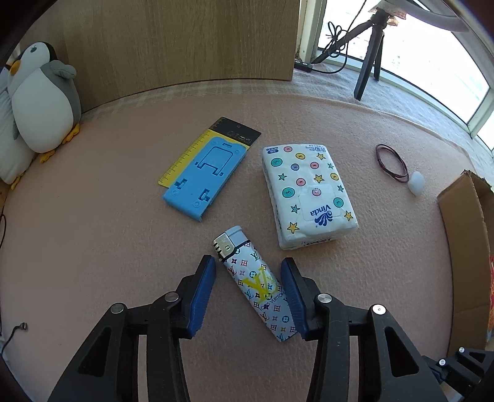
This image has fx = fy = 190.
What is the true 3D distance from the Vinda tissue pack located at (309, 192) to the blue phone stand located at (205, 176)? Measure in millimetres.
Approximately 86 millimetres.

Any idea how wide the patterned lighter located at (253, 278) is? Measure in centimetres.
Approximately 2.4 centimetres.

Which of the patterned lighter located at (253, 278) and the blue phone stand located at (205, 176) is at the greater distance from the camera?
The blue phone stand.

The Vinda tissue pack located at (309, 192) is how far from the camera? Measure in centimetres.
Approximately 12.8 centimetres.

